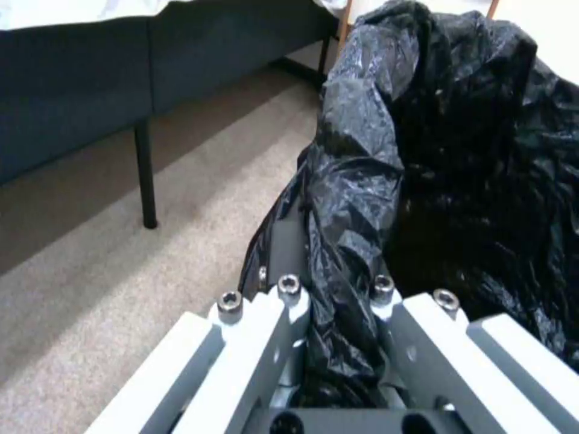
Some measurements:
camera-to-surface at (216,216) distance ... 67 cm
depth of the surface at (456,149) ... 19 cm
measured depth of the black bag liner near (362,199) ... 10 cm
the surface at (153,334) depth value ... 46 cm
the surface at (117,105) distance from viewpoint ... 43 cm
